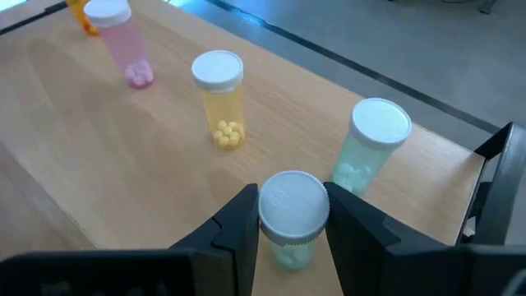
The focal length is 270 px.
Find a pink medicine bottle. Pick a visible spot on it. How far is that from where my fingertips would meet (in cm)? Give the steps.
Where the fingertips would meet: pixel (294, 193), depth ≈ 10.9 cm
Pink medicine bottle: pixel (108, 13), depth ≈ 16.5 cm
Forward = object depth - fingertip depth = 16.5 - 10.9 = 5.6 cm
Right of the fingertips ≈ -11.0 cm
Down from the fingertips ≈ -10.3 cm
Straight-line distance = √(forward² + right² + down²) = √(5.6² + (-11.0)² + (-10.3)²) = 16.1 cm
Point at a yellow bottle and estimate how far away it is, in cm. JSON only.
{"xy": [218, 65], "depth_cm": 13.6}
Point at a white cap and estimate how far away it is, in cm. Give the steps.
Location: (292, 206)
Edge pixels: (290, 171), (297, 243)
Size in pixels = √((297 - 290)² + (243 - 171)²) = 72 px
Actual size ≈ 2.6 cm
Distance = focal length · actual size / size in pixels = 270 · 2.6 / 72 = 9.8 cm
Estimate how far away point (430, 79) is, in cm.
169.4
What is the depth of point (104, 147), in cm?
18.0
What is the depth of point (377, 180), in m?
0.171
